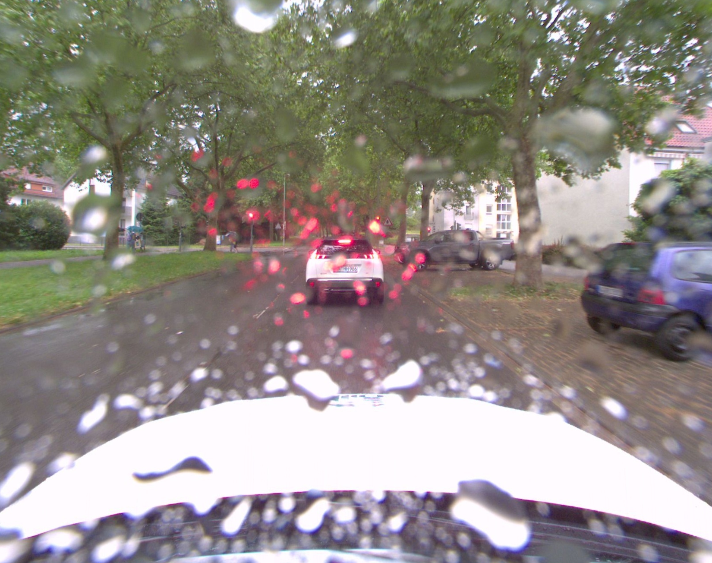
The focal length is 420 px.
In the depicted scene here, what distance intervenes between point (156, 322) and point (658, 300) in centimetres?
758

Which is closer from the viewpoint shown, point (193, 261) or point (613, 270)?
point (613, 270)

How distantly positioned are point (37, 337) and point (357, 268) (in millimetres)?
5705

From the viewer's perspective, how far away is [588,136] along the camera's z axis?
14388 millimetres

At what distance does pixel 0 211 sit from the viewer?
29.9 meters

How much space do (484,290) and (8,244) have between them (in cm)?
3508

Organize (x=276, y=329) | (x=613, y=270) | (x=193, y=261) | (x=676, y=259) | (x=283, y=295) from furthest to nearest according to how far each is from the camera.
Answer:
(x=193, y=261)
(x=283, y=295)
(x=276, y=329)
(x=613, y=270)
(x=676, y=259)

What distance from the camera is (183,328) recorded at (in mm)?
6961

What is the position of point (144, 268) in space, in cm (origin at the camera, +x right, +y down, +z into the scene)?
(-812, -51, 1583)

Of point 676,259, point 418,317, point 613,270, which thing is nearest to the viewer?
point 676,259

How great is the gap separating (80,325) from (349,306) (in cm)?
504

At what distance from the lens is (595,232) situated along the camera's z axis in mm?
28328

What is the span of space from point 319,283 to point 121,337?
3988 mm

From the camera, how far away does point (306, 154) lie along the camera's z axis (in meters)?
33.0

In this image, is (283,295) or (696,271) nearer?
(696,271)

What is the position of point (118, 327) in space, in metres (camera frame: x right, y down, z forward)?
(-4.12, 0.75, 7.23)

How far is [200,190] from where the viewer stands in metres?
60.5

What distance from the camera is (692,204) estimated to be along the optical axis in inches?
627

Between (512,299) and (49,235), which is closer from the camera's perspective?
(512,299)

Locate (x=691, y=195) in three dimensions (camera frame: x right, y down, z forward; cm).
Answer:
(1284, -329, 1619)

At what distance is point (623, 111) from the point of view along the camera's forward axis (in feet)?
20.3

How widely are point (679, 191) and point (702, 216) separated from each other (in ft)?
4.01

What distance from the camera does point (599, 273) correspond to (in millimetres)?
6243
